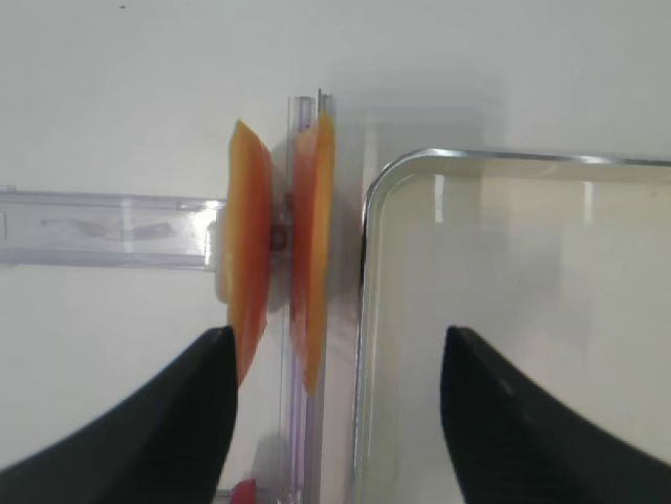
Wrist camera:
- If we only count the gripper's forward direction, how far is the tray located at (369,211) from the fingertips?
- 12.8 cm
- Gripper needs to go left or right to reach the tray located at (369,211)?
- Right
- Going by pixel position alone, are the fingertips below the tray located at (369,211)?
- Yes
